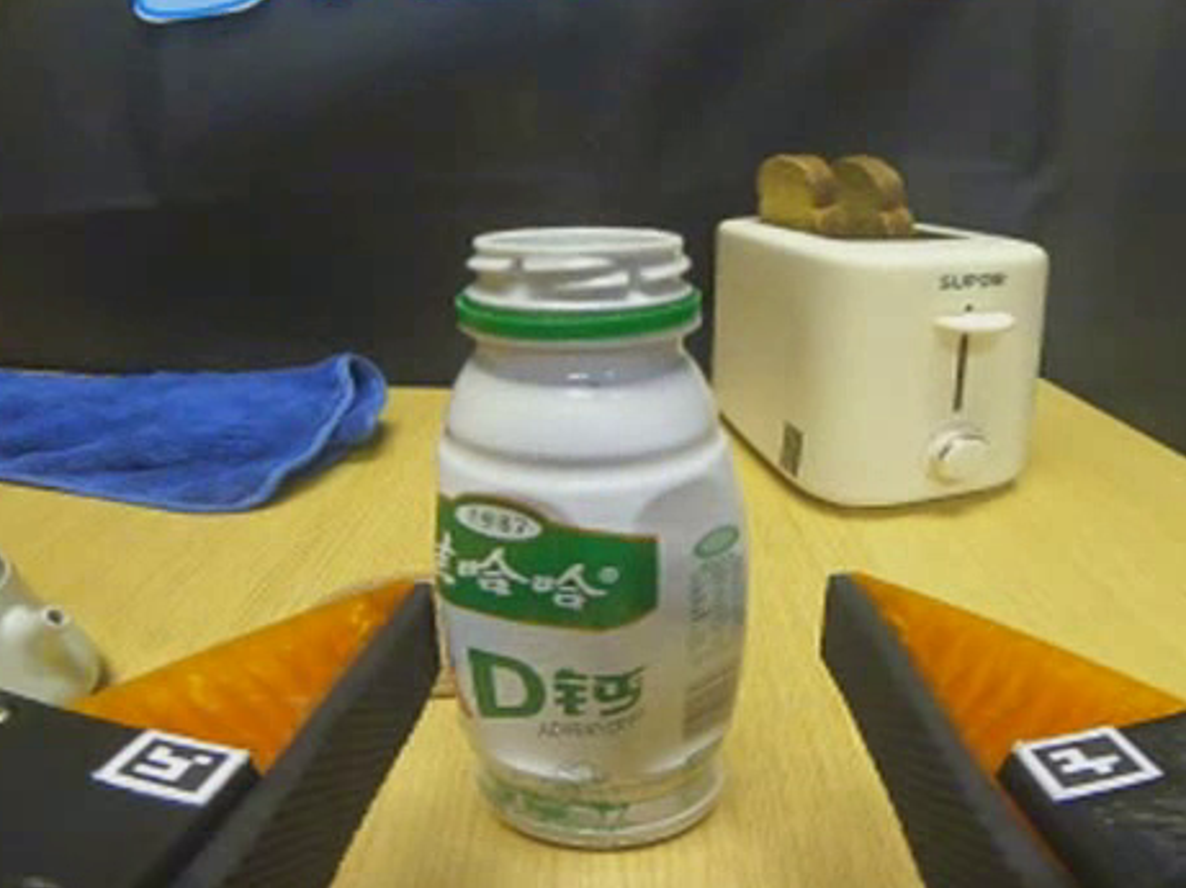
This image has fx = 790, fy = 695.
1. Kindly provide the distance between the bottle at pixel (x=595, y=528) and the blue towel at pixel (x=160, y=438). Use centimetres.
about 35 centimeters
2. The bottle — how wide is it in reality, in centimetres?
about 6 centimeters
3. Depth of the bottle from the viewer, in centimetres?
about 13 centimeters
